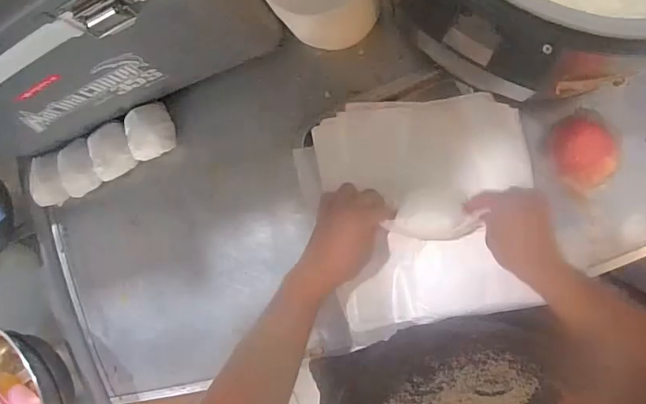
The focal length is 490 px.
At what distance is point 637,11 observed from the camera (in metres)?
0.371

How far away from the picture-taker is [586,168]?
54.9 centimetres

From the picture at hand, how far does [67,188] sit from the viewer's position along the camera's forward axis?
2.310 ft

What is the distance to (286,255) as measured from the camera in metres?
0.665

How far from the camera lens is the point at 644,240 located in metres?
0.567

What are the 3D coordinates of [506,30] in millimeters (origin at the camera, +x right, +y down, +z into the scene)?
(127, -124, 313)

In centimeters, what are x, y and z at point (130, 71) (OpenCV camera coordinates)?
(-22.4, -14.1, 50.5)

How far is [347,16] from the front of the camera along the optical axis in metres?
0.531

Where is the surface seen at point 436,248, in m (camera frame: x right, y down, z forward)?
(0.145, 0.061, 0.613)

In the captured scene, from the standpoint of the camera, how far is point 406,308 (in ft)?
2.032

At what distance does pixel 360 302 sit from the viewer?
0.629 metres

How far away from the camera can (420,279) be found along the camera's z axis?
2.028 feet

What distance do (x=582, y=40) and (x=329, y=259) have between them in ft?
1.134
